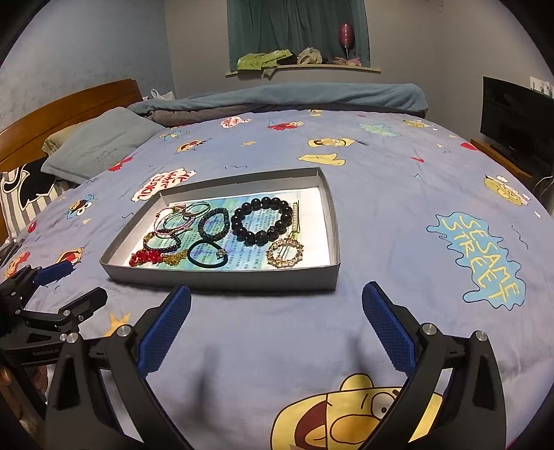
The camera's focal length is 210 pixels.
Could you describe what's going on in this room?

This is a bedroom with a large bed covered in a bluish-purple sheet printed with cartoon designs. A shallow gray box holding bracelets and beaded jewelry sits on the bed, with black robotic grippers with blue pads in the foreground. Behind the bed there is a curtained window with some cloth items on its sill, and a black screen stands to the right.

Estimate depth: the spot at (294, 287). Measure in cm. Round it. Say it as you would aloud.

eighteen centimetres

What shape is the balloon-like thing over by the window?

Rounded, like an oval

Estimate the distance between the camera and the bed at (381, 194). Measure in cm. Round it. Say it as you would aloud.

twenty-nine centimetres

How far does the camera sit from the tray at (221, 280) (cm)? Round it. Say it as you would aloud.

eighteen centimetres

